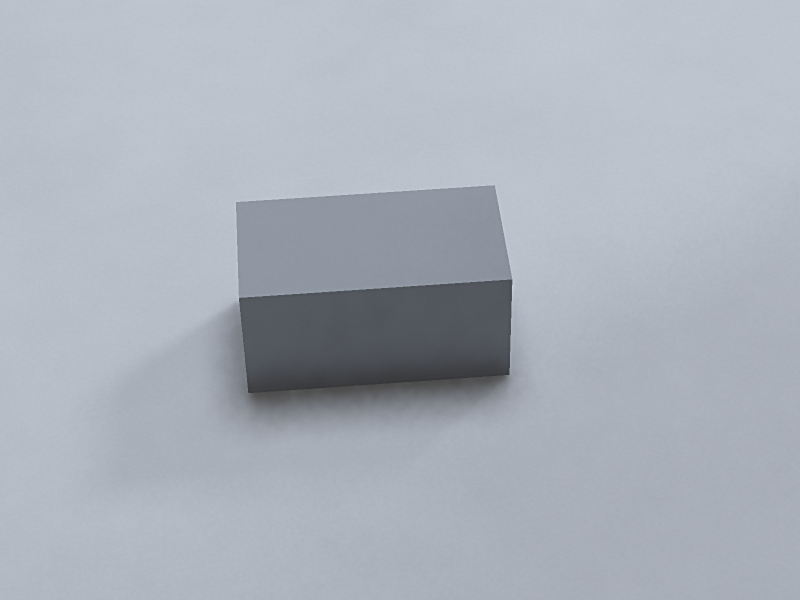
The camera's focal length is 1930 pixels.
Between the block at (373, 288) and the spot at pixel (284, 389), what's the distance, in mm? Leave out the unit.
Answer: 36
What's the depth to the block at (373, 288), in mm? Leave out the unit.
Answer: 418
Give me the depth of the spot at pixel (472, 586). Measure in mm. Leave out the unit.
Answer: 394
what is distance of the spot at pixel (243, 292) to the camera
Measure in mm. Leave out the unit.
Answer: 418
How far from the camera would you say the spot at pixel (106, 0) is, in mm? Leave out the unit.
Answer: 554
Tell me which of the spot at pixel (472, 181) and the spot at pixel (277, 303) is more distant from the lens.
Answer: spot at pixel (472, 181)
